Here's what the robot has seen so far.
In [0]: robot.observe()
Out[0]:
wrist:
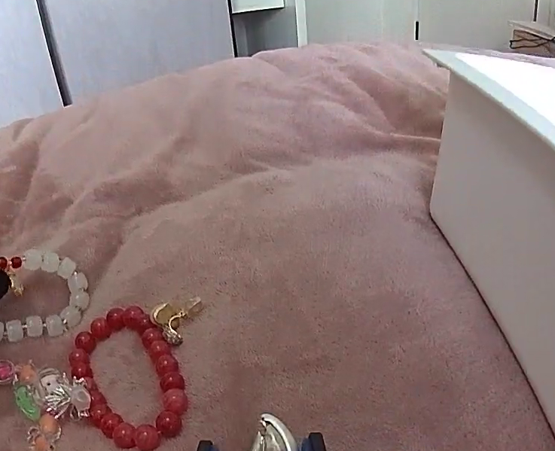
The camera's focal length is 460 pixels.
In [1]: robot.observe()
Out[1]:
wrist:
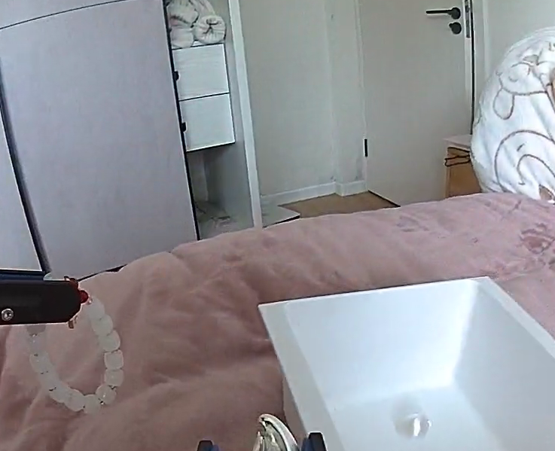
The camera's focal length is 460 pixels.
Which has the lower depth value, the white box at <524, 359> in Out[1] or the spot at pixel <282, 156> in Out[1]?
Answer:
white box at <524, 359> in Out[1]
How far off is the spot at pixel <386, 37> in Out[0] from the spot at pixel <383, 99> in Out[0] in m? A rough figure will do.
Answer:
2.27
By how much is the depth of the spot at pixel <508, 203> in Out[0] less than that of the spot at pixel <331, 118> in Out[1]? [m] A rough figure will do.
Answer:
2.36
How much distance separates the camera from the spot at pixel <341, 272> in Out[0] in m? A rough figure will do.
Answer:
0.22
